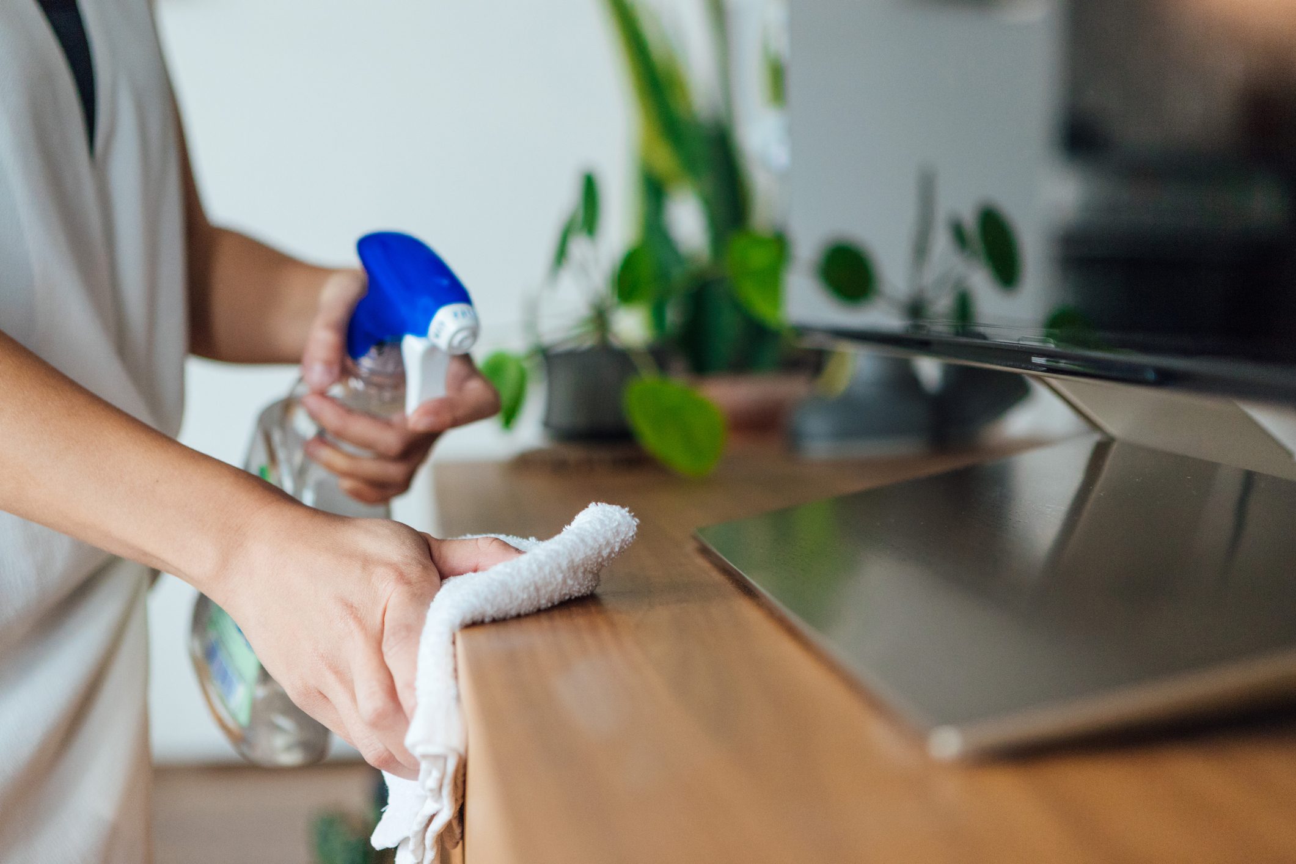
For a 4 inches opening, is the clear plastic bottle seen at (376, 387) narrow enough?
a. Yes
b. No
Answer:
a
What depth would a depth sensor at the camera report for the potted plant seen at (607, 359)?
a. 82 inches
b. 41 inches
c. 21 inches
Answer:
b
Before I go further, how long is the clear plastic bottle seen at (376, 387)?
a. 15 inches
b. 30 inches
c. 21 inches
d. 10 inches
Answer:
d
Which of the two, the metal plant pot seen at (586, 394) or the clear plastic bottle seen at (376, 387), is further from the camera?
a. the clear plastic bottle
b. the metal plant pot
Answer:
b
